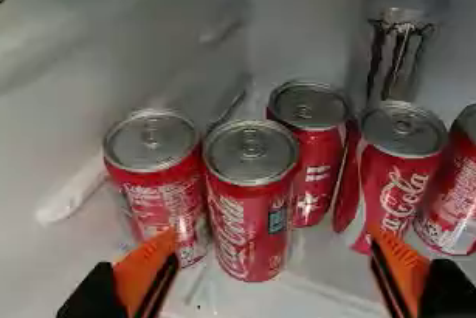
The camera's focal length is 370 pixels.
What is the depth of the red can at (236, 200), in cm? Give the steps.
Actual size ≈ 4.6 cm
Edges: (206, 200), (290, 200)
Apparent size = 290 - 206 = 84 px
Depth = focal length × actual size / apparent size = 370 × 4.6 / 84 = 20.3 cm
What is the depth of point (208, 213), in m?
0.237
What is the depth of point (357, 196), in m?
0.241
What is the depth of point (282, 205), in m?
0.206
